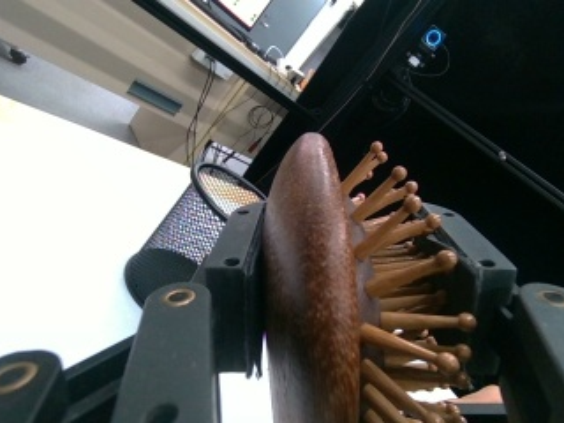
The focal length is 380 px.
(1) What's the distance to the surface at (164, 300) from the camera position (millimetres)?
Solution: 72 millimetres
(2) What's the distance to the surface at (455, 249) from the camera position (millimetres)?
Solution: 86 millimetres
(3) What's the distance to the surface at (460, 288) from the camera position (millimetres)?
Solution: 81 millimetres
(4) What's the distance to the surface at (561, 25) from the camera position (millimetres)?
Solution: 1132 millimetres
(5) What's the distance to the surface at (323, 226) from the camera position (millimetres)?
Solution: 76 millimetres
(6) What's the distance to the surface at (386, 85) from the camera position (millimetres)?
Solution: 1487 millimetres
